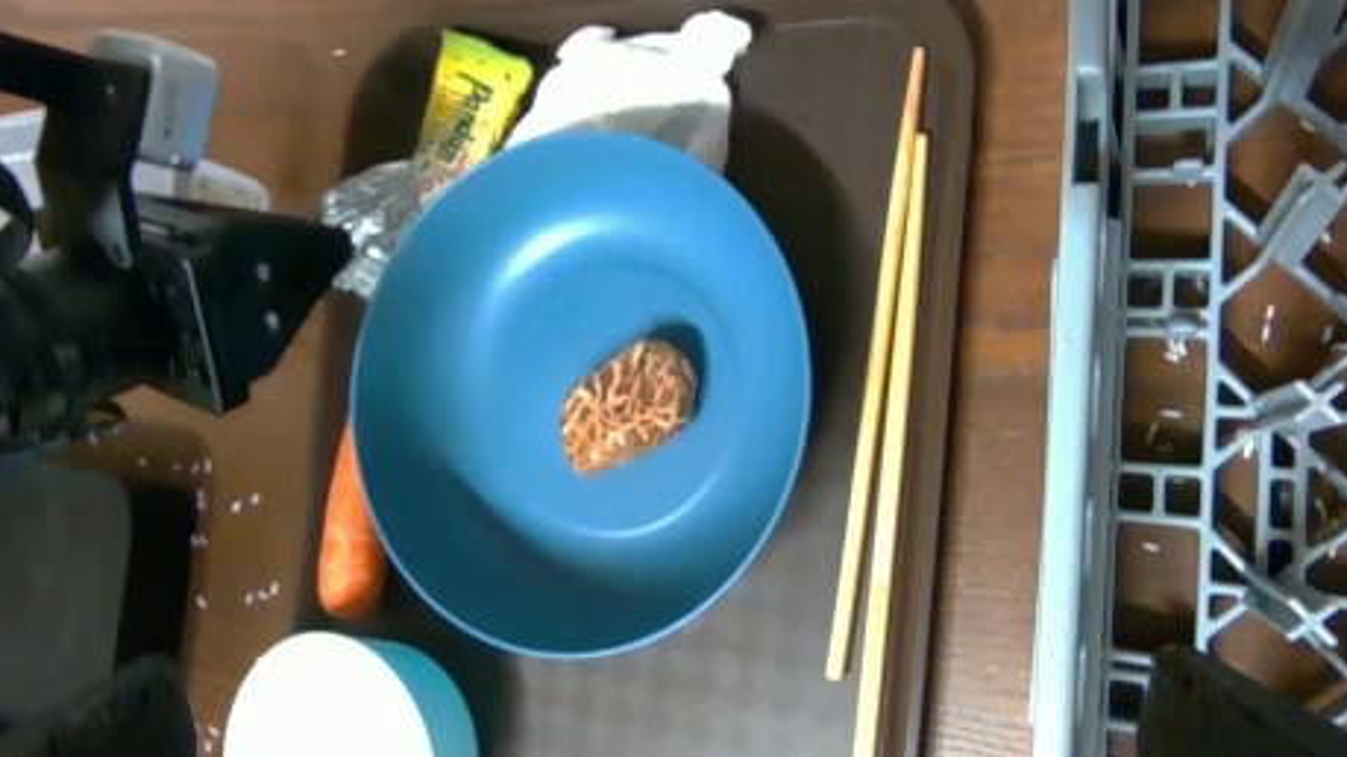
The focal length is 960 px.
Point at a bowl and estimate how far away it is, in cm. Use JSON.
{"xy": [594, 244], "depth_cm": 41.1}
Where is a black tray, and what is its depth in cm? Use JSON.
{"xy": [696, 723], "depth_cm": 37.8}
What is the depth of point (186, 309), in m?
0.33
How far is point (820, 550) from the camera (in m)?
0.36
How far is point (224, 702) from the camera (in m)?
0.49
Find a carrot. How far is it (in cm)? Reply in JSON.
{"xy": [350, 564], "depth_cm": 43.2}
